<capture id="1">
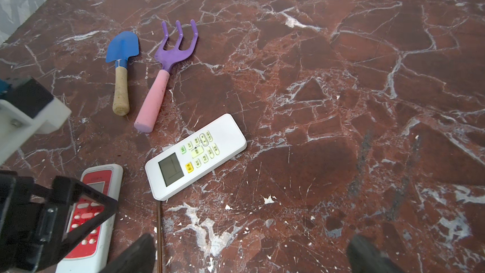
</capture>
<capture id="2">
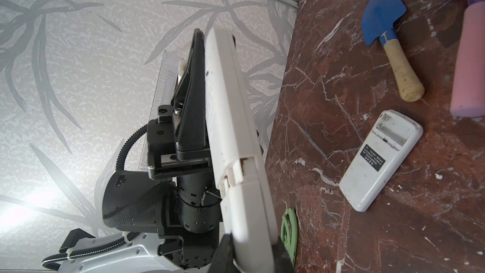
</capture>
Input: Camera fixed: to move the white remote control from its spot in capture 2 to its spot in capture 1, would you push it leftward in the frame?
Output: yes
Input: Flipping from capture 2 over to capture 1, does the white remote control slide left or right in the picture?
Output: left
